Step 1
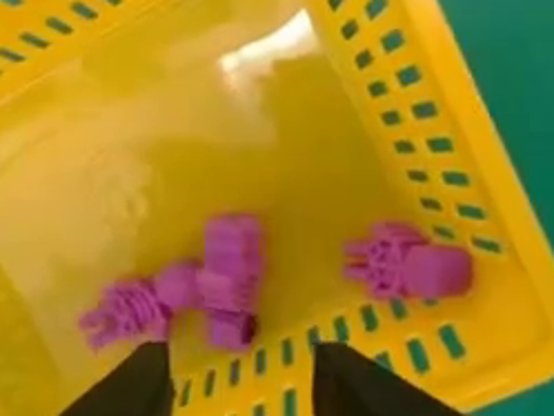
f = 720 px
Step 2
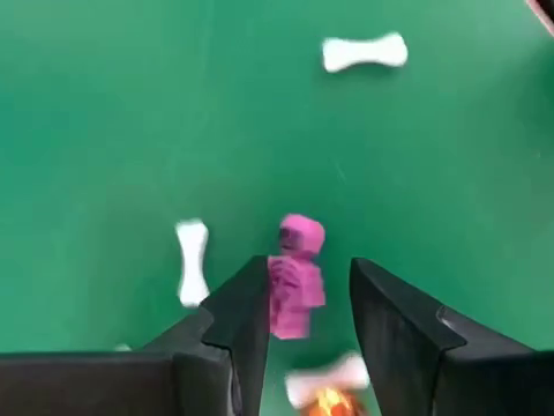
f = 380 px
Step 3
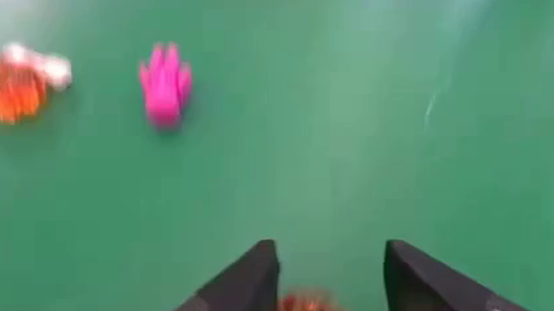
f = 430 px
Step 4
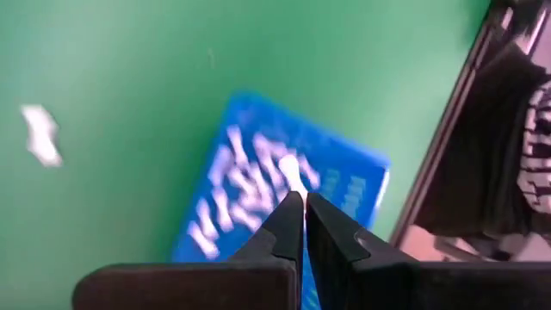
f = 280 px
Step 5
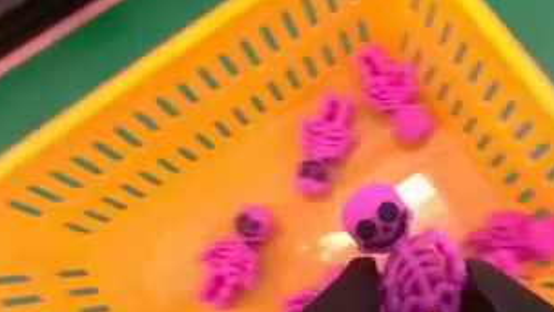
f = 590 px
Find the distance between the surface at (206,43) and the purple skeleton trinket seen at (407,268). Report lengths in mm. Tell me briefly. 93 millimetres or so.
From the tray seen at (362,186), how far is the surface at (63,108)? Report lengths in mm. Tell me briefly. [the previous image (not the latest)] Estimated: 177 millimetres.
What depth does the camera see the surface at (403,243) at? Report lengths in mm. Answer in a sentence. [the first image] I'd estimate 163 millimetres.
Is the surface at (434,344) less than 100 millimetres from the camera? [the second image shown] yes
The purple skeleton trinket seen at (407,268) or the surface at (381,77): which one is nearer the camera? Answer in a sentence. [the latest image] The purple skeleton trinket seen at (407,268) is in front.
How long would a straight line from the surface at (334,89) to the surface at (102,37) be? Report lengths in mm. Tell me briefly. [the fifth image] Just about 89 millimetres.
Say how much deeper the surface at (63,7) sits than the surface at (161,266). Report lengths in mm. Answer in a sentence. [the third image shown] The gap is 81 millimetres.
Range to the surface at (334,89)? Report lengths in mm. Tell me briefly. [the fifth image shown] 212 millimetres from the camera.
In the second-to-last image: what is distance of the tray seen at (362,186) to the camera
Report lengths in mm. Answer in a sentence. It's roughly 194 millimetres from the lens.
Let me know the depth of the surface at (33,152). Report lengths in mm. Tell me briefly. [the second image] 118 millimetres, roughly.
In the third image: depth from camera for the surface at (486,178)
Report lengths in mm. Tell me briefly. Roughly 150 millimetres.
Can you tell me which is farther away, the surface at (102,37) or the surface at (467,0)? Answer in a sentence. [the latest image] The surface at (102,37) lies farther out.
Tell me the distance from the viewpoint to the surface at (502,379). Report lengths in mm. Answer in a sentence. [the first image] It's roughly 128 millimetres from the lens.
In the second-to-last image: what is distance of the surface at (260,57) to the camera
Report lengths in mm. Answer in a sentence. The camera is 174 millimetres from the surface at (260,57).
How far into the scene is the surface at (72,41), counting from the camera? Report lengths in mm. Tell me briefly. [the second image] Estimated at 119 millimetres.
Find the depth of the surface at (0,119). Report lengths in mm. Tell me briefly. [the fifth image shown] 233 millimetres.
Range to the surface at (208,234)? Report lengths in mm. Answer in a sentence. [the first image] The depth is 170 millimetres.
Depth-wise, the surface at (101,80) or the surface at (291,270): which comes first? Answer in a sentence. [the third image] Pretty sure it's the surface at (291,270).
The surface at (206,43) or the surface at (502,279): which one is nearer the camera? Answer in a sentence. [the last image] It looks like the surface at (502,279) is nearer.
